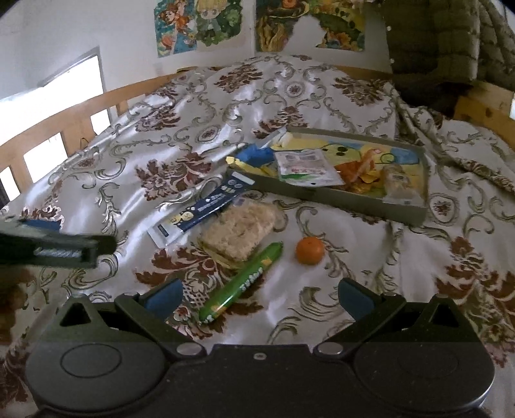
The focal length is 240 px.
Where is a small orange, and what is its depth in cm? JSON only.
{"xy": [309, 251], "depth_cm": 28.4}
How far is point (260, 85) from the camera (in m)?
0.67
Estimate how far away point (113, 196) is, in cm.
35.1
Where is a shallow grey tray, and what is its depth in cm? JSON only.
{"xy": [348, 196], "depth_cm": 33.4}
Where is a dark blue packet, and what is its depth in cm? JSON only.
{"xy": [202, 207], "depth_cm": 34.8}
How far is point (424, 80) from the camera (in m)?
0.55
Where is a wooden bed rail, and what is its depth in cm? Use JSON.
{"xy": [64, 128], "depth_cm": 46.0}
